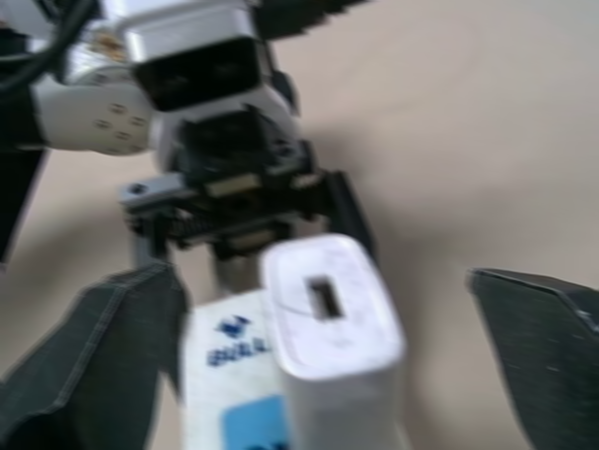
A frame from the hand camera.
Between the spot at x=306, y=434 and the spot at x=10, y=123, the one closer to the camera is the spot at x=306, y=434.
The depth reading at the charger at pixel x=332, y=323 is 10.1 cm.
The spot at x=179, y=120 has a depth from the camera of 19.6 cm.
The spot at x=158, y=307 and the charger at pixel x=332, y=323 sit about 3.5 cm from each other.
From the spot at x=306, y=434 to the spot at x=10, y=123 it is 23.1 cm.
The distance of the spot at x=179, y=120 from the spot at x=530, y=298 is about 15.0 cm.
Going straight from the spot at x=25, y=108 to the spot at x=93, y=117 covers 3.4 cm.
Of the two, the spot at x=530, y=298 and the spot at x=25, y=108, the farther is the spot at x=25, y=108.
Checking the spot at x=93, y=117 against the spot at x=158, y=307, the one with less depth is the spot at x=158, y=307.
